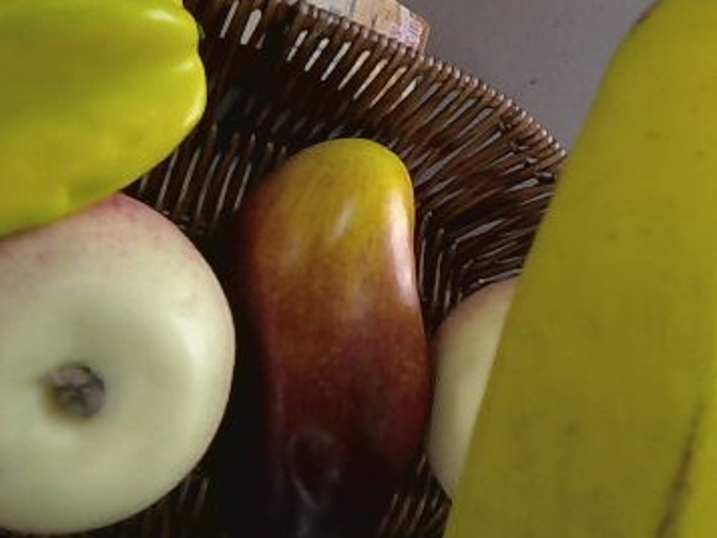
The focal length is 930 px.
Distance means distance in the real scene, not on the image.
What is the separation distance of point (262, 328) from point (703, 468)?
5.52 inches

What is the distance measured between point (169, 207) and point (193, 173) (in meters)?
0.012

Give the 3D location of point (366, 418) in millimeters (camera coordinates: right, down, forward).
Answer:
(2, 39, 248)

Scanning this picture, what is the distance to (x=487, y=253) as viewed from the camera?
318 millimetres

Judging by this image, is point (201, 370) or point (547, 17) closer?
point (201, 370)

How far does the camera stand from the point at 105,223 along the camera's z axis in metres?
0.215

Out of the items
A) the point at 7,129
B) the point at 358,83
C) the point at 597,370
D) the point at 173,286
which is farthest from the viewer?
the point at 358,83

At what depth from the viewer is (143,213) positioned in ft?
0.744

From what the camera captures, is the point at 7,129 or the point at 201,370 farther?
the point at 201,370

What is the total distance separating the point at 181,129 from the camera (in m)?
0.220

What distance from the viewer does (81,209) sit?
211 mm

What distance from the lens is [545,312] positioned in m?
0.137

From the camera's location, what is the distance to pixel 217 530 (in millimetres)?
288

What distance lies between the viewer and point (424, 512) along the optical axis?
1.006 feet

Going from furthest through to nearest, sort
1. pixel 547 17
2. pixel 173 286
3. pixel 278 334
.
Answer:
pixel 547 17 → pixel 278 334 → pixel 173 286

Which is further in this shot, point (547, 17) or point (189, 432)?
point (547, 17)

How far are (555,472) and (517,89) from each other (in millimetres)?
231

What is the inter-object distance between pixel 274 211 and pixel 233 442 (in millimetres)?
61

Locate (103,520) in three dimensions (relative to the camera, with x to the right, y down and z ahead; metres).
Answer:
(-0.056, 0.056, 0.219)

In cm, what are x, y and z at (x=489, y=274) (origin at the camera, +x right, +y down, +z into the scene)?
(4.5, 0.2, 31.9)

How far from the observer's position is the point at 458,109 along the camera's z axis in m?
0.287

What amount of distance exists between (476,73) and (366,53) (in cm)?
7.4

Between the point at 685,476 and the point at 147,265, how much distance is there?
0.436 ft
